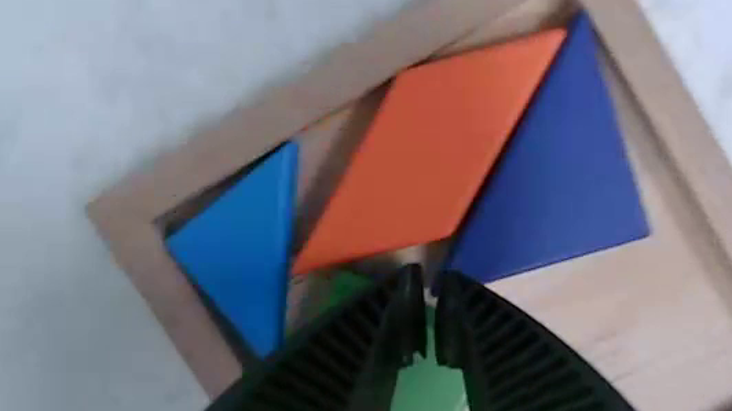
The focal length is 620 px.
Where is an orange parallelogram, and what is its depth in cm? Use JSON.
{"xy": [440, 150], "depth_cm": 13.0}
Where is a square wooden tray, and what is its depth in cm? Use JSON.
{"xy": [687, 150], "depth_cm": 12.8}
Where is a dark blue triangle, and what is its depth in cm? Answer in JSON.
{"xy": [556, 176], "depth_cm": 13.0}
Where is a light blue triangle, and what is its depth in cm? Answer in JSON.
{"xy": [248, 245], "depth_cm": 13.2}
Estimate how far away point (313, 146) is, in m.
0.135
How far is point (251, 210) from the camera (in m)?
0.131
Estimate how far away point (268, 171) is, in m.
0.130
